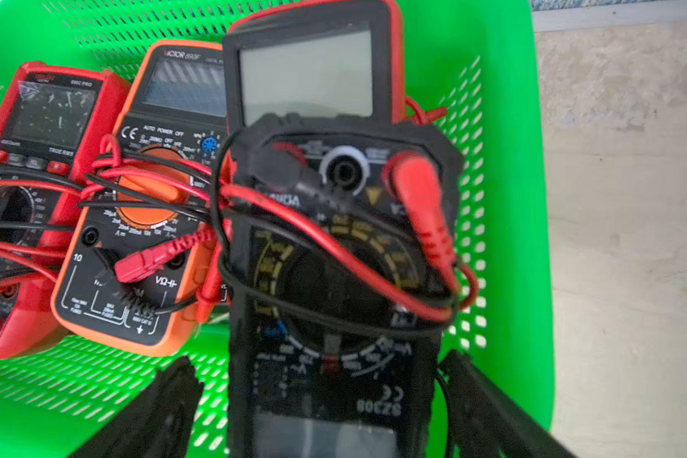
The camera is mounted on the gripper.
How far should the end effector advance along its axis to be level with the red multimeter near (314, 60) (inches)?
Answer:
Around 3.2 inches to go.
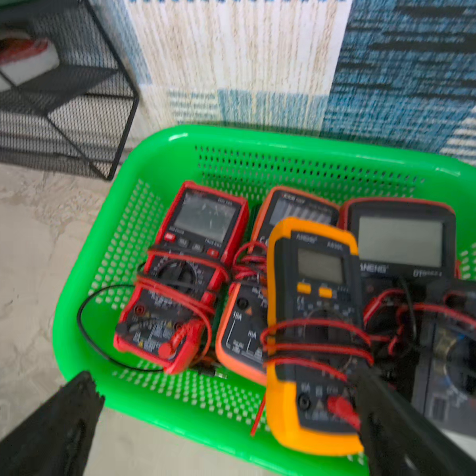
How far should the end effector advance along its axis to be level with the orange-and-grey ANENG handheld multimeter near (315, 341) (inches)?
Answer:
Around 2.5 inches to go.
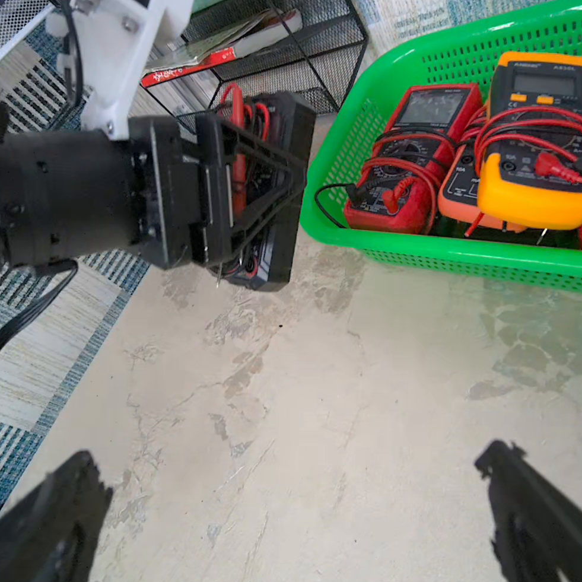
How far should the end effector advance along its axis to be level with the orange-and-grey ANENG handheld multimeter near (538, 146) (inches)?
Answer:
Around 8.0 inches to go.
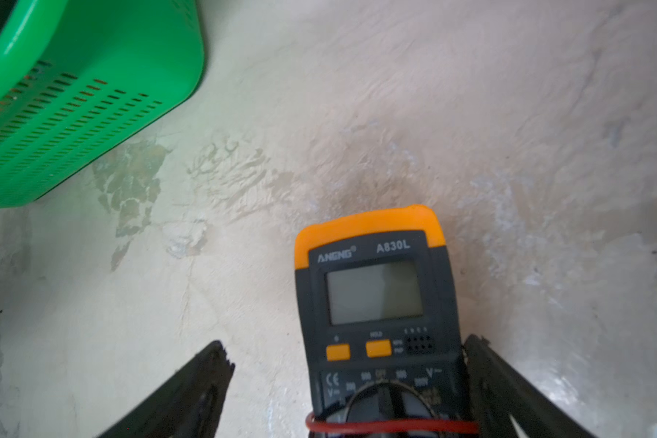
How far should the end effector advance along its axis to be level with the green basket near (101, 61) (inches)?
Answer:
Around 3.8 inches to go.
